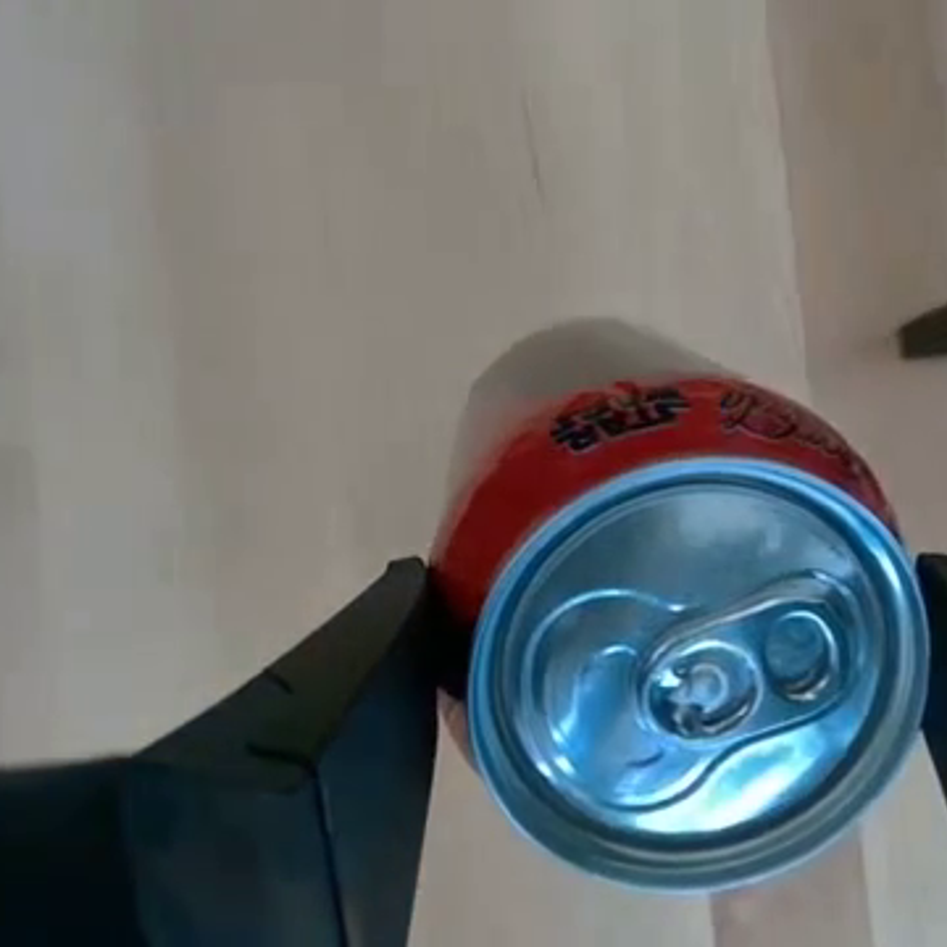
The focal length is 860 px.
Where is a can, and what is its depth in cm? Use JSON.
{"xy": [674, 569], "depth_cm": 10.3}
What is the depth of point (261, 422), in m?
0.258
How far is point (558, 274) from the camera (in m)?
0.258
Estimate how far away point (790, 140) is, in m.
0.259
